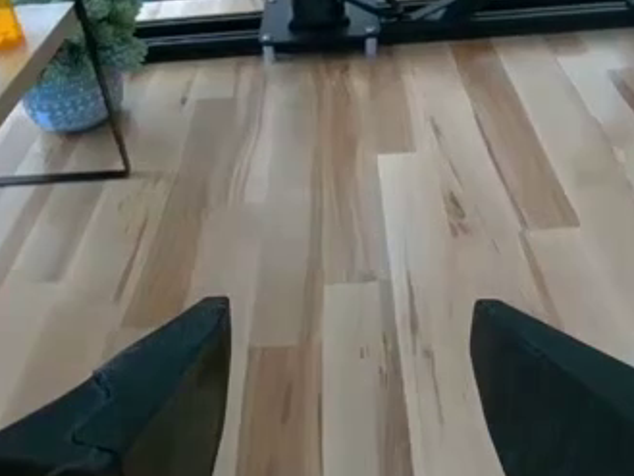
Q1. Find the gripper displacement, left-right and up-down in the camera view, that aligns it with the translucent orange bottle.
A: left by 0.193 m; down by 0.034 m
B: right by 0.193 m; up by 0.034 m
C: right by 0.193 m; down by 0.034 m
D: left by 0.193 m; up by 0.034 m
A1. D

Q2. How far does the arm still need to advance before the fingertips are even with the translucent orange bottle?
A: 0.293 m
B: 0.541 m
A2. A

